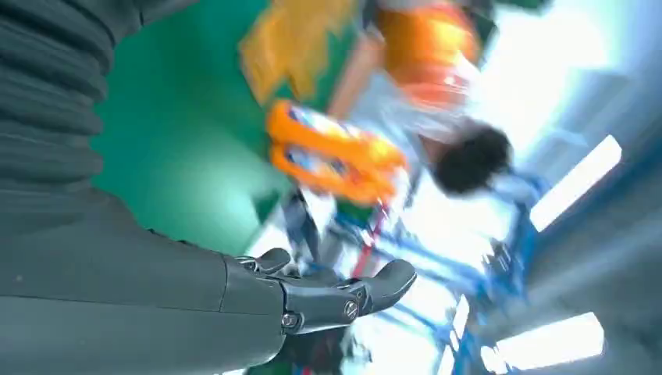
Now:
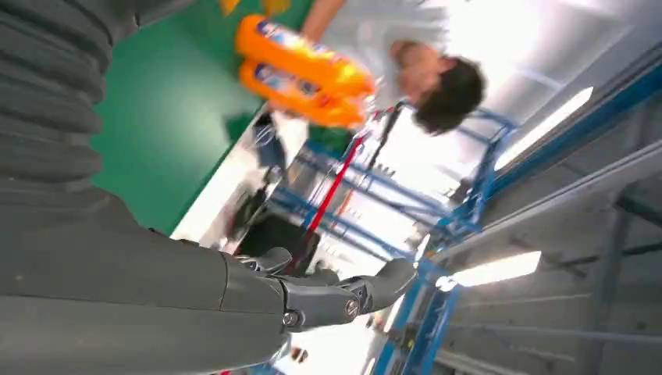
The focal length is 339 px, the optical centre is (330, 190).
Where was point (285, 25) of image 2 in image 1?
[314, 109]
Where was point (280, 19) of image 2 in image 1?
[310, 105]
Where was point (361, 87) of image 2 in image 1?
[391, 160]
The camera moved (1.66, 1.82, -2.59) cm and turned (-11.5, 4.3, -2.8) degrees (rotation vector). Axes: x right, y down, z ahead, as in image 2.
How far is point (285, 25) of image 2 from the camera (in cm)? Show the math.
Same point in image 1: (314, 109)
Lens distortion: small
Corrected for the turn = (314, 109) rotated by (11.5, -4.3, 2.8) degrees = (292, 30)
Disparity in x = 292 - 285 = 7 px, too small to triangulate
Depth by eye ≈ 82.3 cm
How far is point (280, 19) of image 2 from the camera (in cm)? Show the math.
Same point in image 1: (310, 105)
Lens distortion: small
Corrected for the turn = (310, 105) rotated by (11.5, -4.3, 2.8) degrees = (288, 25)
Disparity in x = 288 - 280 = 8 px, too small to triangulate
Depth by eye ≈ 78.3 cm
